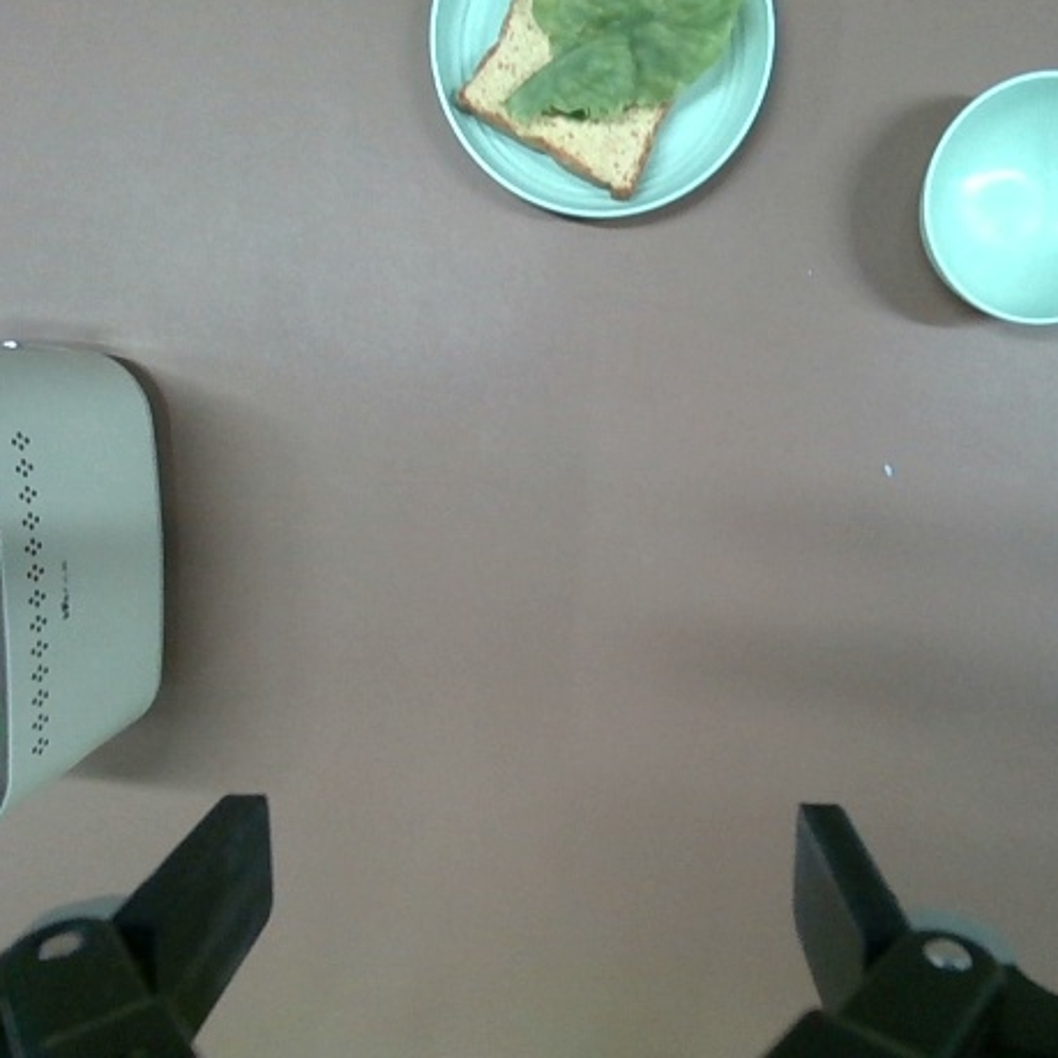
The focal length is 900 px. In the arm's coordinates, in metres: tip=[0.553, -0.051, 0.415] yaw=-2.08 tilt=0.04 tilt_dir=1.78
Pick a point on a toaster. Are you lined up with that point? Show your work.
Toaster: pixel (8, 584)
Going straight down, the gripper lands at: (594, 537)
Offset right in the picture ≈ -0.278 m
Offset up in the picture ≈ 0.004 m
Picture right, in the arm's axes = (cos(yaw), sin(yaw)) = (cos(-2.08), sin(-2.08)) = (-0.487, -0.873)
Picture up, in the arm's axes = (-sin(yaw), cos(yaw)) = (0.873, -0.487)
Move = offset right × picture right + offset up × picture up = -0.278 × (-0.487, -0.873) + 0.004 × (0.873, -0.487) = (0.139, 0.241) m
Target = tip + move = (0.553, -0.051) + (0.139, 0.241) = (0.692, 0.190) m
Distance to move = √(0.139² + 0.241²) = 0.278 m
Lined up (within 0.02 m)? 0.278 ≥ 0.02, so no
